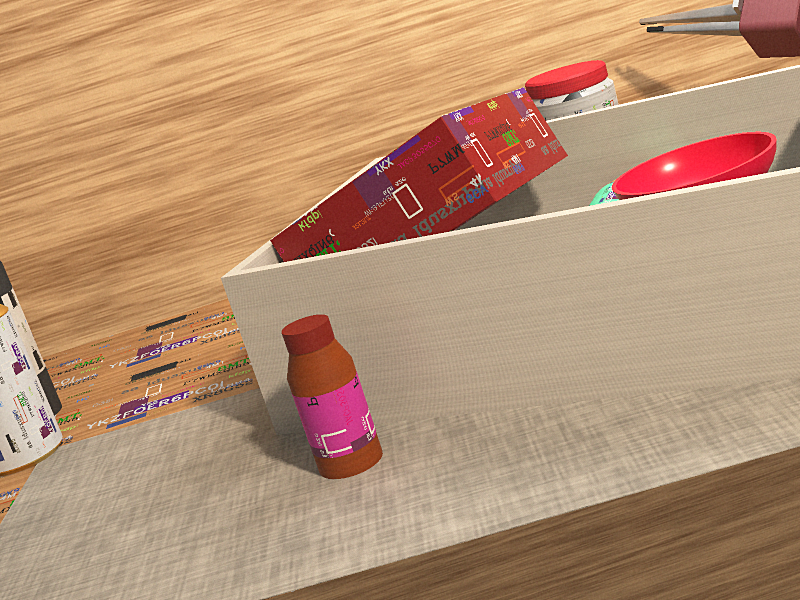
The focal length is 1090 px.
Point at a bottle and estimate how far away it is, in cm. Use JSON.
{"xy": [330, 399], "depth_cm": 65.3}
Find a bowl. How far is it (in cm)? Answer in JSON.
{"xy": [699, 165], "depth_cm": 74.2}
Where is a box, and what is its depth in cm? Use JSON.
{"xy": [432, 180], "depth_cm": 71.6}
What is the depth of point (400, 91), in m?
1.231
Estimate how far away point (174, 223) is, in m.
1.237
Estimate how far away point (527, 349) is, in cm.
67.4
